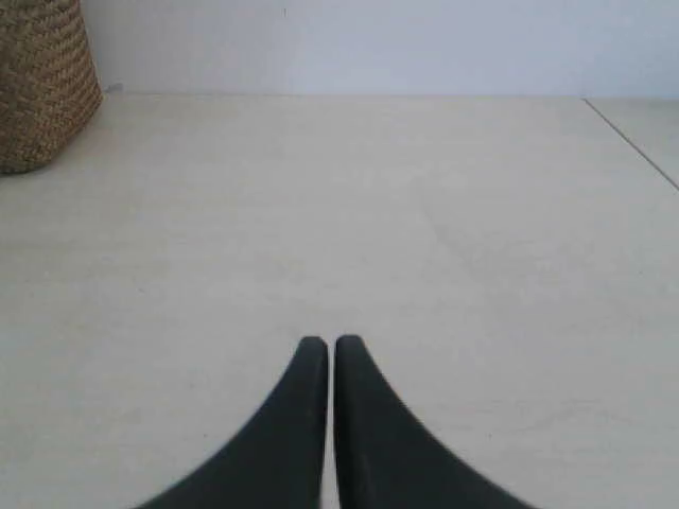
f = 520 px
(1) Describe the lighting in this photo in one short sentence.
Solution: The lighting is soft and fairly even, with no harsh shadows.
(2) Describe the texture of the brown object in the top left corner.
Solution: woven, like wicker
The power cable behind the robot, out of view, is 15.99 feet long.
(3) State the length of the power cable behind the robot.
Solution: 15.99 feet
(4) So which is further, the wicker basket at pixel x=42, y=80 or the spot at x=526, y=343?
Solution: wicker basket at pixel x=42, y=80
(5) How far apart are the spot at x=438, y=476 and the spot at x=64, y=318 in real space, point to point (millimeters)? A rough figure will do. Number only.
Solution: 335
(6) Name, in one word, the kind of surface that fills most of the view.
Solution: floor
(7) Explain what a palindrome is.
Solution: A palindrome is a word or phrase that reads the same forwards and backwards.
